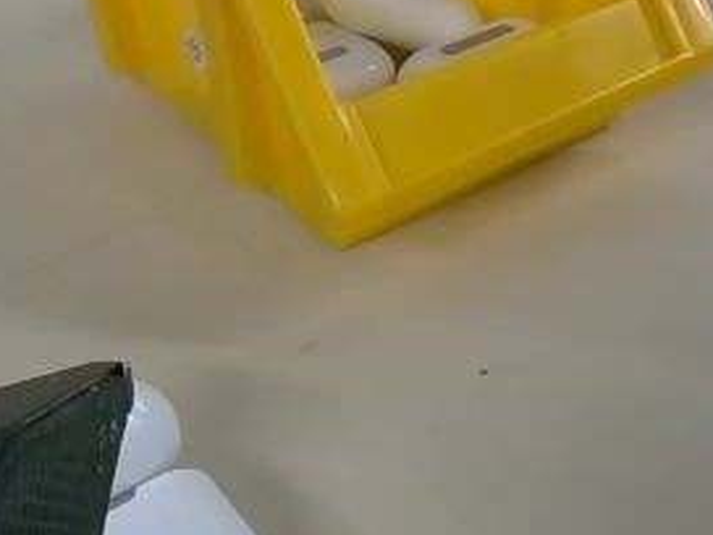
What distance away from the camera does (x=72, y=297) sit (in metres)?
0.260

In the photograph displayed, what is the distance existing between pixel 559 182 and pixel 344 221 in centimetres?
7.5

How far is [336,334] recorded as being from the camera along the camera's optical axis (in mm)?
241

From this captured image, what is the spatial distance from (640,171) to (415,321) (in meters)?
0.084

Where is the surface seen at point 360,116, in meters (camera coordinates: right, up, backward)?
(0.001, 0.034, -0.237)

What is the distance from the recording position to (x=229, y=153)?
0.279m

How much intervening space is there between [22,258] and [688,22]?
0.184 meters

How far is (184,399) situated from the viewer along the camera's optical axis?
226mm

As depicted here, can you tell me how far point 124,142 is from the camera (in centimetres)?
32.0

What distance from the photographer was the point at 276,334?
24.3 cm

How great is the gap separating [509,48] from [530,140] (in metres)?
0.023

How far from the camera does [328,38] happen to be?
0.321 metres

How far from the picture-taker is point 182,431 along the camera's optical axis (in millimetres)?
218

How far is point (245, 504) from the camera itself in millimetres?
201

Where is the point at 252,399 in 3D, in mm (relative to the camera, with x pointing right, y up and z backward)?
(-23, -30, -226)

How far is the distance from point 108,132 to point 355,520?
0.178 meters

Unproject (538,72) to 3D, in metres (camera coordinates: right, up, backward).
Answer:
(0.044, 0.047, -0.251)

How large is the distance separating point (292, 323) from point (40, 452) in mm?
169
